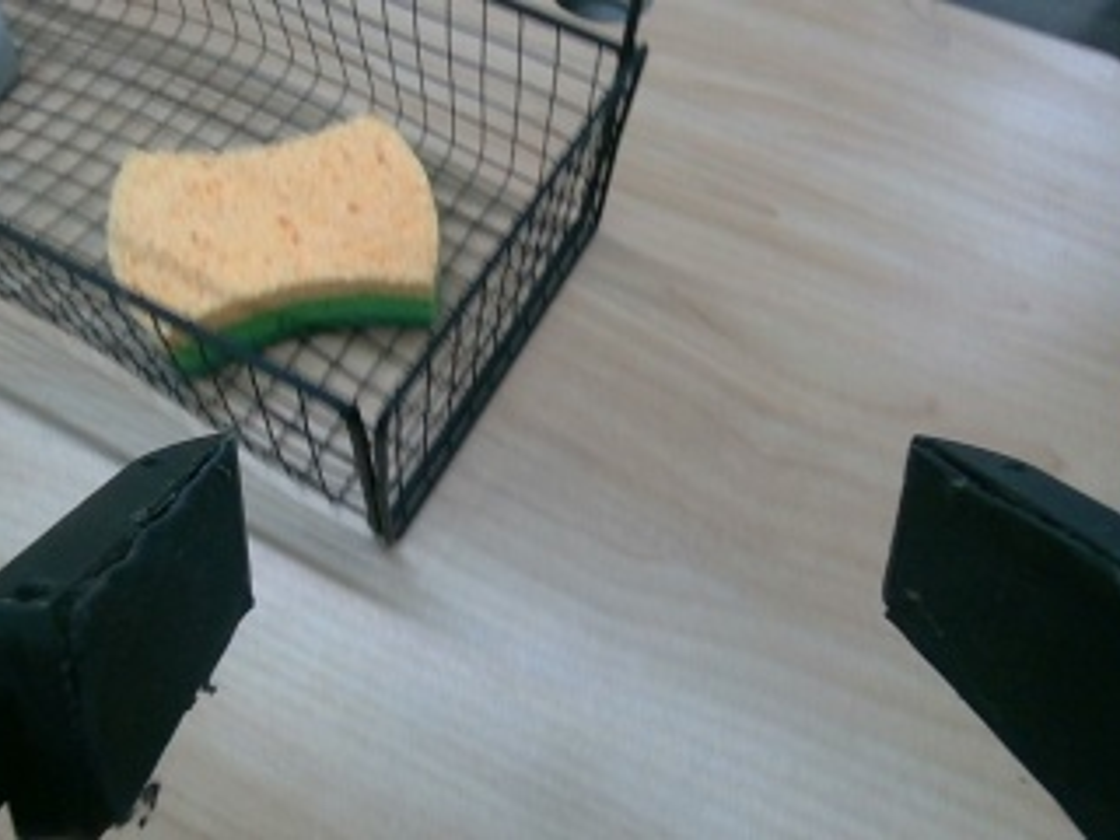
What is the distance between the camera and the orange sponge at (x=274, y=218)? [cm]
23.7 cm
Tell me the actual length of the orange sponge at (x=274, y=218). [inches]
3.9 in
